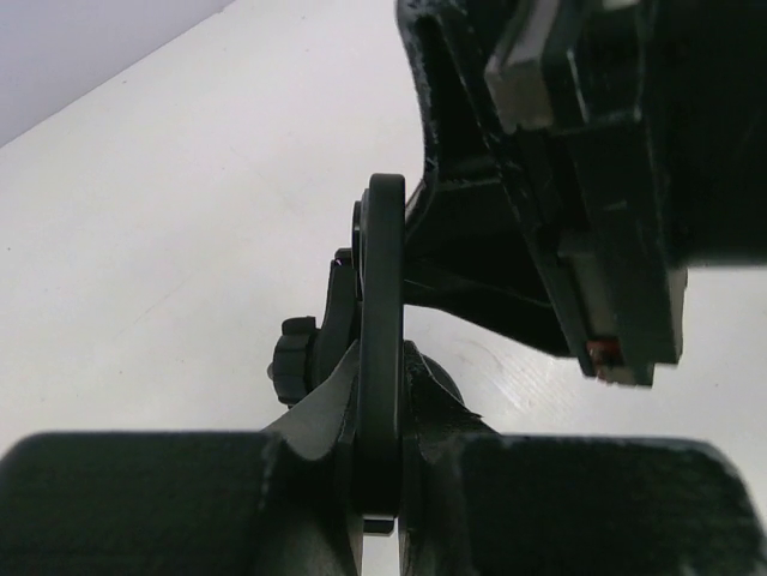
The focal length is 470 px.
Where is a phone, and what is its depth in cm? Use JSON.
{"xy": [385, 276], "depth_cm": 9.5}
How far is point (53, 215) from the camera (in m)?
0.428
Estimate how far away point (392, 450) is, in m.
0.083
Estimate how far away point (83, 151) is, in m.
0.452
